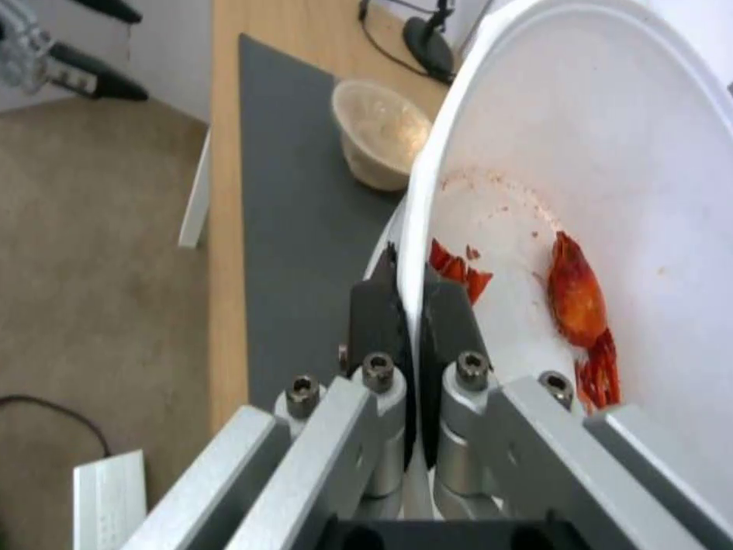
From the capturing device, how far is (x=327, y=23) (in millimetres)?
722

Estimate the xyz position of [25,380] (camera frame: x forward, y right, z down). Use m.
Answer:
(0.898, -0.818, 0.190)

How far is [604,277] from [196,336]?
3.573 ft

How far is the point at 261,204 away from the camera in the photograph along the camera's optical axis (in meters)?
0.477

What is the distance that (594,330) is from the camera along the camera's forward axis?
0.704 ft

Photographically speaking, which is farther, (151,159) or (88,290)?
(151,159)

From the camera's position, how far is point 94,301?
1028 millimetres

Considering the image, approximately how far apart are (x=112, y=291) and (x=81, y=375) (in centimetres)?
19.0

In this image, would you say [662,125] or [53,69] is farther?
[53,69]

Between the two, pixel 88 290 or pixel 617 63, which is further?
pixel 88 290

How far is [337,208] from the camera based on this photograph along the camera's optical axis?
0.539m

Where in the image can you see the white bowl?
[615,151]

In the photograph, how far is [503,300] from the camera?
0.671ft

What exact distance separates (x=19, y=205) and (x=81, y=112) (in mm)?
316

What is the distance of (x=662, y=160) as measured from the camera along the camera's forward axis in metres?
0.185

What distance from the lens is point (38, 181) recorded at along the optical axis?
3.557 ft

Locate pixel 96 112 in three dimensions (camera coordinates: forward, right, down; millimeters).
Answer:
(1252, -906, -410)

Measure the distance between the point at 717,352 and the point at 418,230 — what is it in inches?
7.35
